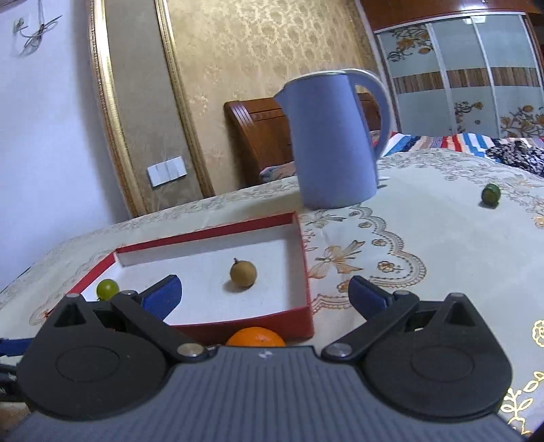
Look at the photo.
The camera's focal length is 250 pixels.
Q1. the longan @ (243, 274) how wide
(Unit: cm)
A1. About 2.9 cm, judging by the image.

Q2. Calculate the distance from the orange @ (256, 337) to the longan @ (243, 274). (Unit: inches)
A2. It's about 4.3 in.

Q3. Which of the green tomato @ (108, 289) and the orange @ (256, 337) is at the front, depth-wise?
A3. Should be the orange.

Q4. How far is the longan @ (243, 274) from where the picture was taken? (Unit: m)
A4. 0.259 m from the camera.

